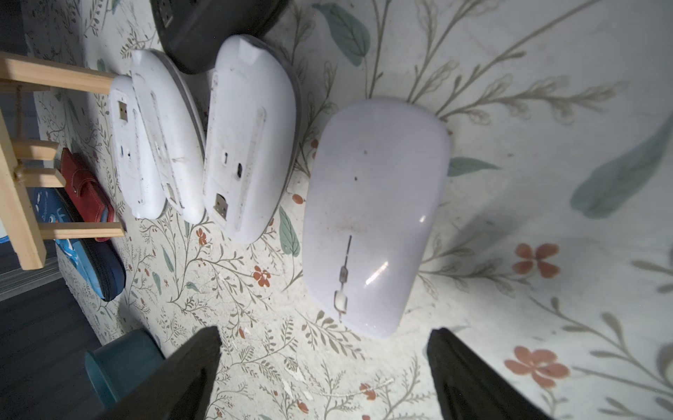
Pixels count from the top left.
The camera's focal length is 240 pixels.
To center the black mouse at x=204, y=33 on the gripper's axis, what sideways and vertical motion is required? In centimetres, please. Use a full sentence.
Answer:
The gripper should go 6.1 cm to the left and 10.7 cm up.
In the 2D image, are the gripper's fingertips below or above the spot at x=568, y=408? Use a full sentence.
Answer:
In the 2D image, the gripper's fingertips are above the spot at x=568, y=408.
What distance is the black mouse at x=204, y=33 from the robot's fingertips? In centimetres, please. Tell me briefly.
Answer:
The fingertips are 14.4 cm from the black mouse at x=204, y=33.
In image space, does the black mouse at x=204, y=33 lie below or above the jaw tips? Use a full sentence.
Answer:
In the frame, the black mouse at x=204, y=33 is above the jaw tips.
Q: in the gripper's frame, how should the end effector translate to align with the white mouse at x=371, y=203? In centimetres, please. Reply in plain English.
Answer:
1.8 cm to the right and 4.6 cm up in the tool frame.
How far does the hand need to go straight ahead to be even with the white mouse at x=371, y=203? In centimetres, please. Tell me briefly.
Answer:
2.4 cm in the pointing direction.
